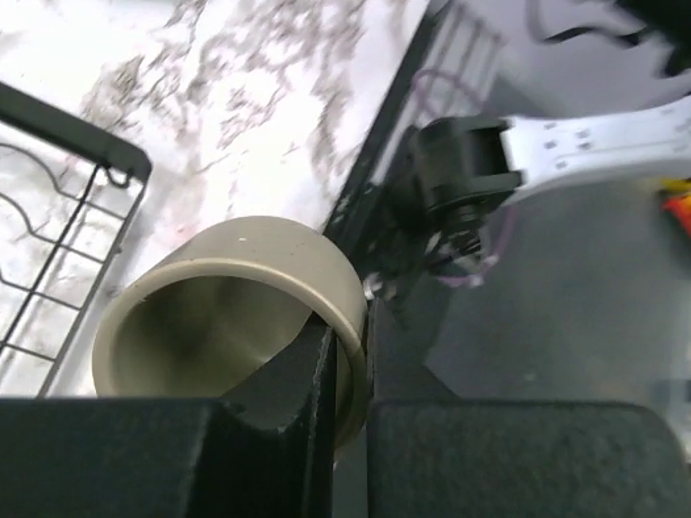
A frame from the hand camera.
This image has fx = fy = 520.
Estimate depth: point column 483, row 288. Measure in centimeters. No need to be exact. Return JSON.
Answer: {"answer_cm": 53}
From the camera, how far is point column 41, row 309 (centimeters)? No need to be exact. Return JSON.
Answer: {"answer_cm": 37}
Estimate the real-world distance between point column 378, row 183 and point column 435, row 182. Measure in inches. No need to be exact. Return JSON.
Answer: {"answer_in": 5}
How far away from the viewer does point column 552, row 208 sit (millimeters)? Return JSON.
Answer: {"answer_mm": 608}
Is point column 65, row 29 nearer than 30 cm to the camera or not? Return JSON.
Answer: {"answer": false}
